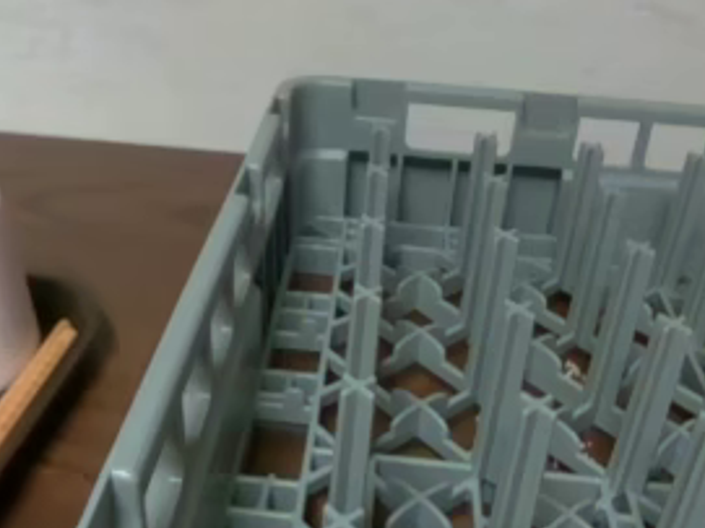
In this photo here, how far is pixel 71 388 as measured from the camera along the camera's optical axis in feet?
1.229

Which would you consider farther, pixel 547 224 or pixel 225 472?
pixel 547 224

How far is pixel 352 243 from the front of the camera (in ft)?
1.568

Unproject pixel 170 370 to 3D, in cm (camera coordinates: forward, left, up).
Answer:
(22.9, 5.0, -2.9)

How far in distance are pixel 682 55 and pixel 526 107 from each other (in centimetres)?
16.2

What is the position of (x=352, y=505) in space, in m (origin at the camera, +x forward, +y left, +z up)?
(0.235, 0.000, -0.067)

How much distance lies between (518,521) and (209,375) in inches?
4.14

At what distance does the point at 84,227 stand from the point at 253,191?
0.192m

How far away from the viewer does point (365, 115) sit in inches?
18.88

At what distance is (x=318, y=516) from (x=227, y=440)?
4.4cm

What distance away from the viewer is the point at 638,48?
21.96 inches

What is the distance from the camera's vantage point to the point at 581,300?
1.445 feet

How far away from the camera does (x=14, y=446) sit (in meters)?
0.327

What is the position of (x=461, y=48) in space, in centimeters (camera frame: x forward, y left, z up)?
(56.8, -7.2, 14.4)

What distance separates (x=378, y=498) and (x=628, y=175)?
25.4 centimetres

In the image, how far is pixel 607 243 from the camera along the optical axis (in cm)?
43.3

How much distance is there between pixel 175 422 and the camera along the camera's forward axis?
0.229 meters

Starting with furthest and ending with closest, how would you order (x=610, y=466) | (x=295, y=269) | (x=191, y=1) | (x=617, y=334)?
(x=191, y=1), (x=295, y=269), (x=617, y=334), (x=610, y=466)

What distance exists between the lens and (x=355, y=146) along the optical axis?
0.487m

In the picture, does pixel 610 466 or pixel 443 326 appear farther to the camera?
pixel 443 326

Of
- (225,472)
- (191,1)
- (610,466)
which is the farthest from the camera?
(191,1)

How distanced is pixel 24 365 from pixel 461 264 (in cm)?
23.1

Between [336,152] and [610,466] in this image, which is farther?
[336,152]
